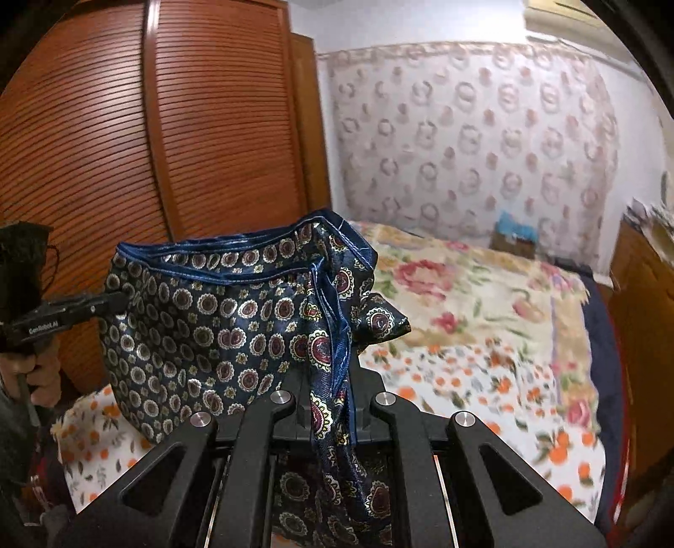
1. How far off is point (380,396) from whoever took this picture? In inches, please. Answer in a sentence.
The z-distance from the camera to point (380,396) is 3.2 in.
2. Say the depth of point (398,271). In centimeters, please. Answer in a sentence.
In camera coordinates, point (398,271) has a depth of 105.0 cm.
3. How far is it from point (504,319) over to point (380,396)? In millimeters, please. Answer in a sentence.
The distance separating point (504,319) and point (380,396) is roughly 840 mm.
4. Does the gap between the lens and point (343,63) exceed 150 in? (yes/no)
No.
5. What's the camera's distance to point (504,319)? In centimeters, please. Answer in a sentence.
From the lens, point (504,319) is about 70.8 cm away.
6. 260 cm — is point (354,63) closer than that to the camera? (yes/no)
Yes.
